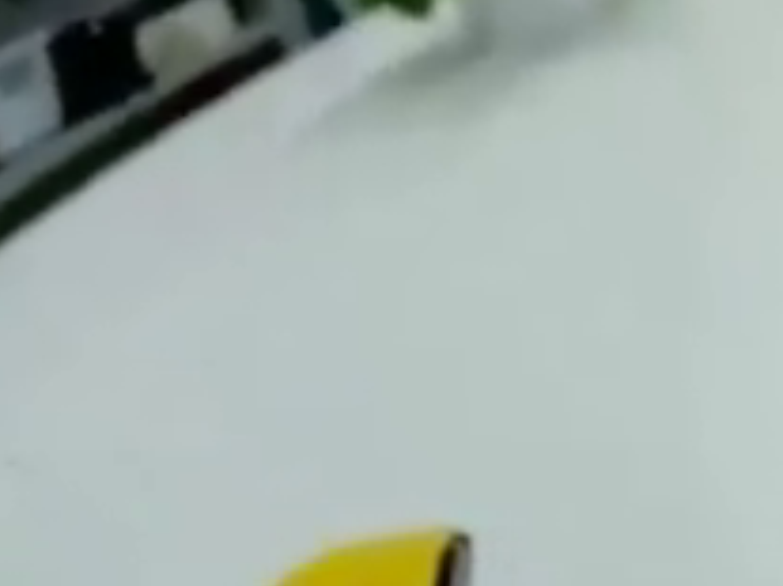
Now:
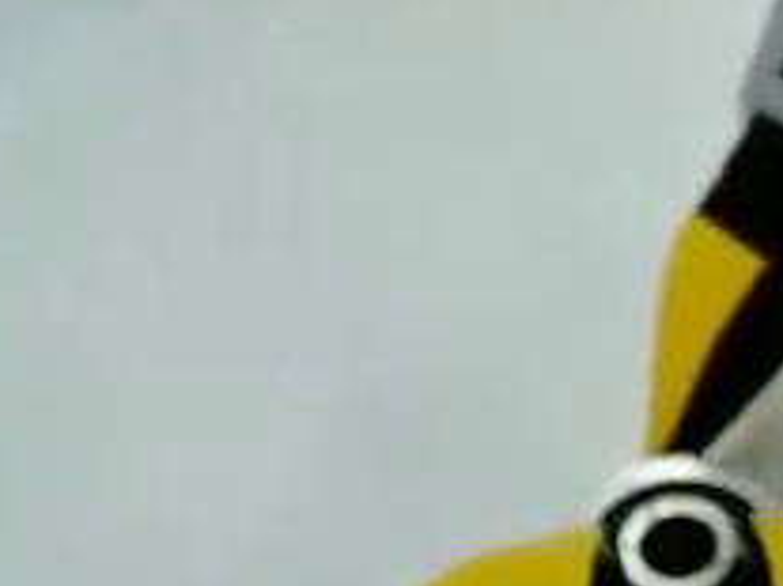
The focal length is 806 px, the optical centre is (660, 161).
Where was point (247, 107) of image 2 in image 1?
[400, 330]
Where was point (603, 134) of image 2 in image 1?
[737, 335]
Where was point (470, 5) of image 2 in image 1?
[589, 209]
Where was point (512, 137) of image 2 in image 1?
[657, 347]
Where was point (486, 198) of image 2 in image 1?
[645, 409]
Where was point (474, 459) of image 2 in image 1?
out of view
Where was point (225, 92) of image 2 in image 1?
[374, 315]
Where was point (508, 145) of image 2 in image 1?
[655, 355]
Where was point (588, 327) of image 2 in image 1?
[754, 518]
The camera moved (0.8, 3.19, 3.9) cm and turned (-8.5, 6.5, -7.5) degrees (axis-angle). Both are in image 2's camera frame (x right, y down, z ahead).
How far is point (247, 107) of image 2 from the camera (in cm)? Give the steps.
In image 1: (400, 330)
Lens distortion: too large to triangulate
Estimated depth: about 32.1 cm
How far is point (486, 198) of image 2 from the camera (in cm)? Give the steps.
In image 1: (645, 409)
Lens distortion: too large to triangulate
Estimated depth: about 24.7 cm
